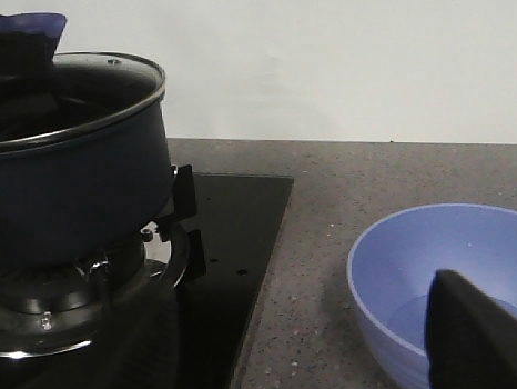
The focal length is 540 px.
The lid seen at 18,100 sits 29.7 cm from the gripper's fingertips.
